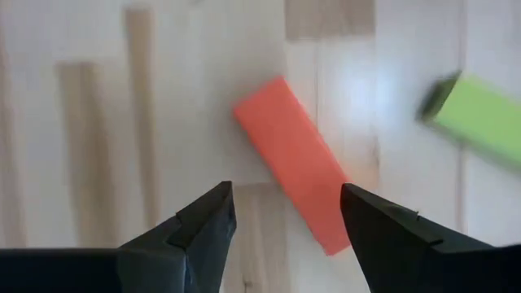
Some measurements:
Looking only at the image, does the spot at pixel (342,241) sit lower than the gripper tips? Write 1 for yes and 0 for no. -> 1
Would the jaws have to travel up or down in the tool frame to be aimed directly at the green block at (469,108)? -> up
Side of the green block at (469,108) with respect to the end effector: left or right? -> right
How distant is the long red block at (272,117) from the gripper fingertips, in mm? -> 38 millimetres
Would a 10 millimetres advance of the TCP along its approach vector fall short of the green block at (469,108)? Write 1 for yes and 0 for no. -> 1
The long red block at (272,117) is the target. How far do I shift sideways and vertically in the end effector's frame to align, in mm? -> 7 millimetres left, then 25 millimetres up
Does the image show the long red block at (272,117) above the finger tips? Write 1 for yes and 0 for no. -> 1
